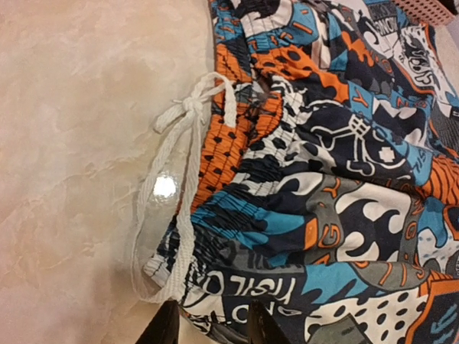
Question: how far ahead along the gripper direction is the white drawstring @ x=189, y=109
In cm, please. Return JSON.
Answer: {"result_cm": 12.3}

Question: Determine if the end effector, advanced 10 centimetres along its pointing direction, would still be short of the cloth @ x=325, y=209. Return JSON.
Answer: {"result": false}

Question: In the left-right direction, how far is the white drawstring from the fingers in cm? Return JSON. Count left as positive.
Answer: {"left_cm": 1.7}

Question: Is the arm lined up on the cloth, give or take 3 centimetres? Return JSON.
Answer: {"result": false}

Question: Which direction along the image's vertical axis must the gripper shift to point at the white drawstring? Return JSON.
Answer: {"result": "up"}

